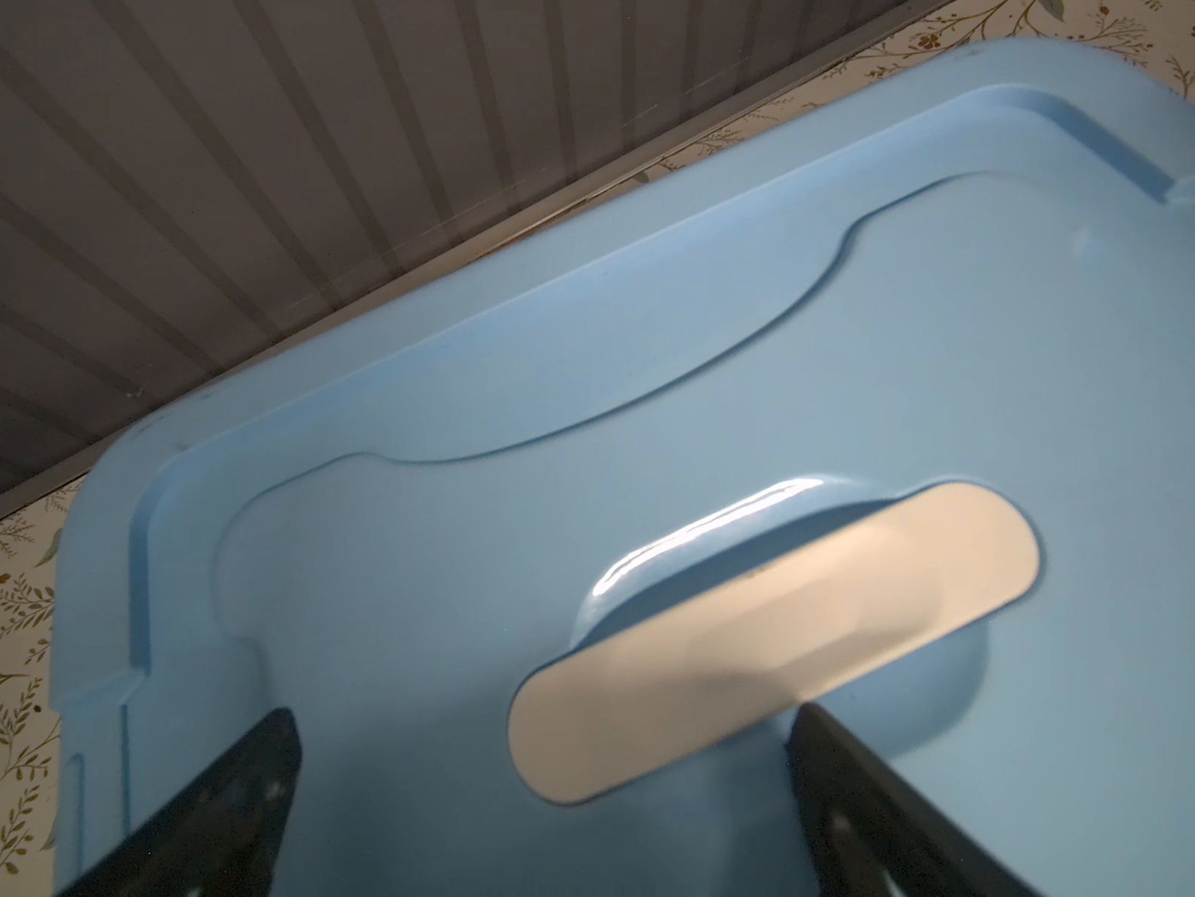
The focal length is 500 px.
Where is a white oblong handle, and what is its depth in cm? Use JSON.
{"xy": [881, 587], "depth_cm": 10.3}
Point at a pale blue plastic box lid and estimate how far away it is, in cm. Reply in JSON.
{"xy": [946, 285], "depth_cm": 12.8}
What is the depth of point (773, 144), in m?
0.150
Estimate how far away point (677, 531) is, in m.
0.116
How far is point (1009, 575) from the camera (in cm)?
10.1
